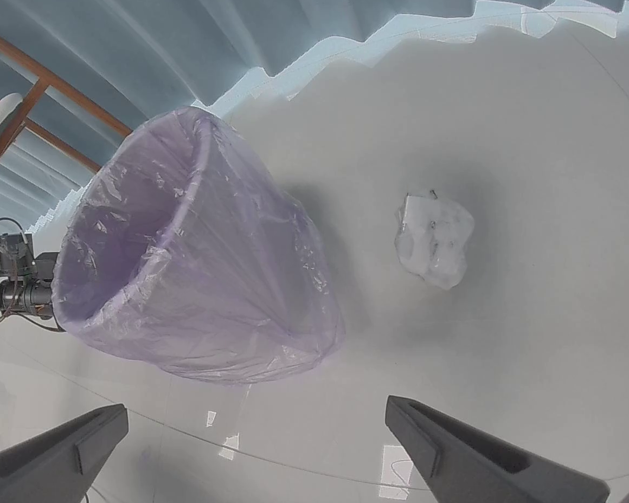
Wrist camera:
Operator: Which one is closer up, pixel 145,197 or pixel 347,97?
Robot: pixel 145,197
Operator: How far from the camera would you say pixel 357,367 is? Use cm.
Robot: ~31 cm
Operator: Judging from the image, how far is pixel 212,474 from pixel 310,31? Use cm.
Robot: ~88 cm
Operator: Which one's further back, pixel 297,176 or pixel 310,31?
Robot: pixel 310,31
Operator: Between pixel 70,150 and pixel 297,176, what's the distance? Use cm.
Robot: ~82 cm
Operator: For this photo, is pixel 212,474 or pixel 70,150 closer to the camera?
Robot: pixel 212,474
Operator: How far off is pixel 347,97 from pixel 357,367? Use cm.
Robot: ~48 cm
